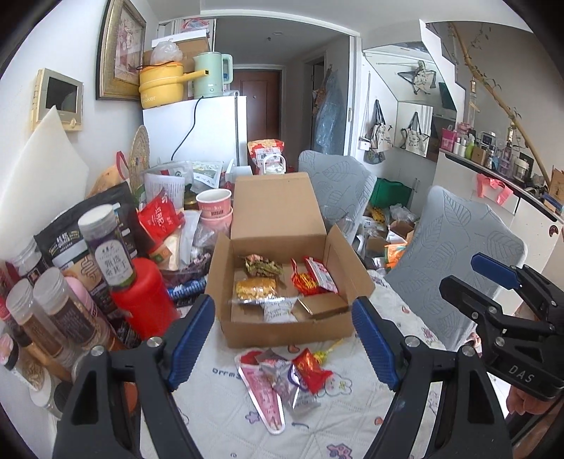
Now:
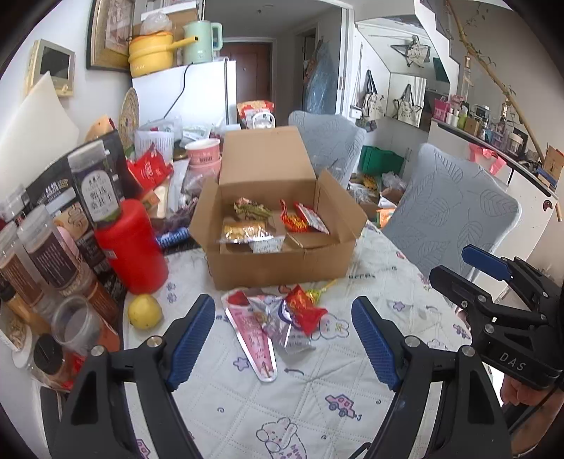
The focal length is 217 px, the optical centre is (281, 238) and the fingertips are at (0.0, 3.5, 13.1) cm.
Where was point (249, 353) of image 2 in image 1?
[260, 408]
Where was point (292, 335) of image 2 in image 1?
[300, 396]
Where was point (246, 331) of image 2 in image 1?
[257, 390]
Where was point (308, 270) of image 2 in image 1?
[317, 332]
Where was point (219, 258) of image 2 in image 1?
[233, 325]
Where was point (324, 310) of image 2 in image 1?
[329, 372]
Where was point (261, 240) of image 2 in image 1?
[272, 302]
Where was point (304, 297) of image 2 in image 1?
[312, 360]
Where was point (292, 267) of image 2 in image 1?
[301, 331]
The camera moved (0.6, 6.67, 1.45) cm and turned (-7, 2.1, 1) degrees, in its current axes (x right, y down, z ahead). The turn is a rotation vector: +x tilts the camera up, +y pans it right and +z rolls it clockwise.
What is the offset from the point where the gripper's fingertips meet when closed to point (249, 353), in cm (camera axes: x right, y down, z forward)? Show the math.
Same point in image 1: (260, 408)
Lens distortion: too large to triangulate
Depth ≈ 26.0 cm
Right of the camera ≈ -4.2 cm
Down from the camera ≈ 15.3 cm
Offset = (right, down, depth) - fingertips = (-4.2, 15.3, 26.0) - (0.0, 3.5, 13.1) = (-4.2, 11.8, 12.9) cm
Would the fingertips close on that exact spot? no
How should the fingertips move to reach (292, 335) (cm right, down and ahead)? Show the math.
Same point in image 1: (300, 396)
Lens distortion: too large to triangulate
Depth ≈ 25.7 cm
Right of the camera ≈ 1.5 cm
Down from the camera ≈ 12.2 cm
Offset = (right, down, depth) - fingertips = (1.5, 12.2, 25.7) - (0.0, 3.5, 13.1) = (1.5, 8.7, 12.6) cm
Would the fingertips close on that exact spot? no
